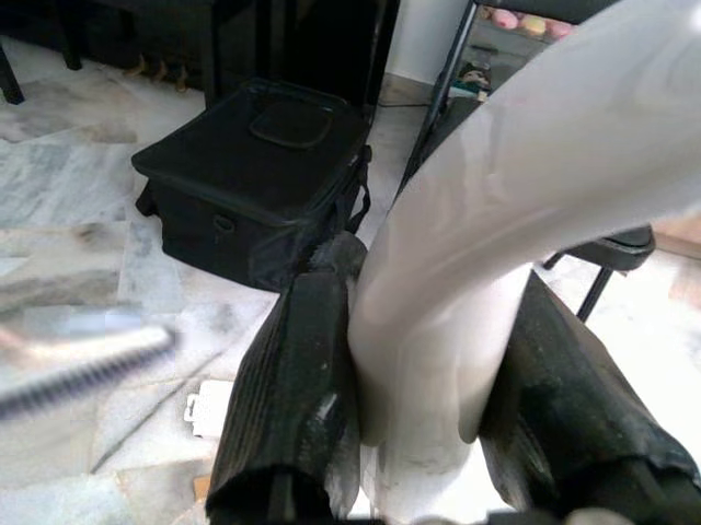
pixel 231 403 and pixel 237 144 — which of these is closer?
pixel 231 403

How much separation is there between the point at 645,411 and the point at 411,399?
0.037 metres

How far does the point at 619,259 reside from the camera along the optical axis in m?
0.615

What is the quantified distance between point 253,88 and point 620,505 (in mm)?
1136

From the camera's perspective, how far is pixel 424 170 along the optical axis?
6.9 centimetres

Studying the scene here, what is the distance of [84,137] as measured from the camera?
1175mm

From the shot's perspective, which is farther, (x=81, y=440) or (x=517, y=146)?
(x=81, y=440)

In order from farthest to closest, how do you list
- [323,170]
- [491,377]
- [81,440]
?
1. [323,170]
2. [81,440]
3. [491,377]

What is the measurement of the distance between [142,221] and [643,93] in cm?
108.9

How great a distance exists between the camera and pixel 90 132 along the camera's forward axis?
3.913 feet

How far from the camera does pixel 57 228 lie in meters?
0.954

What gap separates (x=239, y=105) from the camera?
100.7cm

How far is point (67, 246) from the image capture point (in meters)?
0.926

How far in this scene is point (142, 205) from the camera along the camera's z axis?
1.014 metres

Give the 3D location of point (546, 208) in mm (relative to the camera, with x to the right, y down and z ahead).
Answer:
(27, -6, 62)

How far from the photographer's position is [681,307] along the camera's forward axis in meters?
1.142

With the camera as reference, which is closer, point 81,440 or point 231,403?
point 231,403

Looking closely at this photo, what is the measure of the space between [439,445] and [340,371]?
0.023m

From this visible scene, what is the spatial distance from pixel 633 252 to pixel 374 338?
0.668m

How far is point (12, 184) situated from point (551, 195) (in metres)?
1.273

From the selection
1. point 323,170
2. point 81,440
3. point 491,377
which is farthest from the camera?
point 323,170

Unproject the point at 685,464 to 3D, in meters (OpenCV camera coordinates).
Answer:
(0.047, 0.030, 0.063)

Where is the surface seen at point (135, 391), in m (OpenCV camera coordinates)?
(-0.382, 0.242, 0.758)
